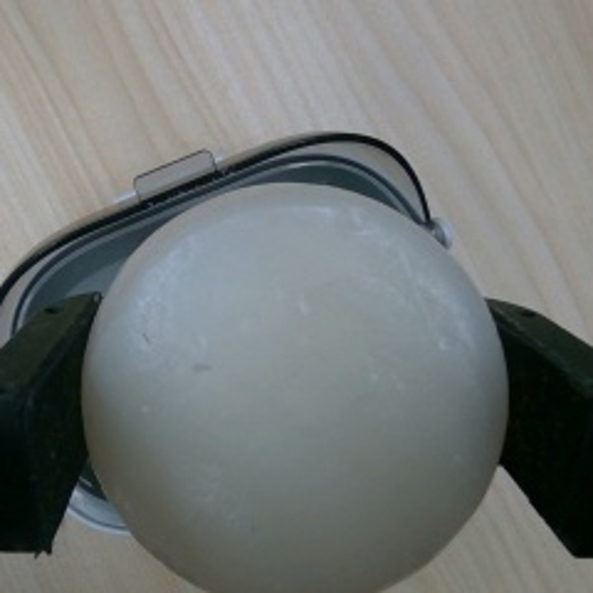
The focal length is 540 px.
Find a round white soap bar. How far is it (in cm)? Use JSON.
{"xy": [295, 381], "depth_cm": 7.3}
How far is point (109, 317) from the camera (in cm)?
7.8
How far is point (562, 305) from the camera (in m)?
0.204
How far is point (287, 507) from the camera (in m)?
0.075
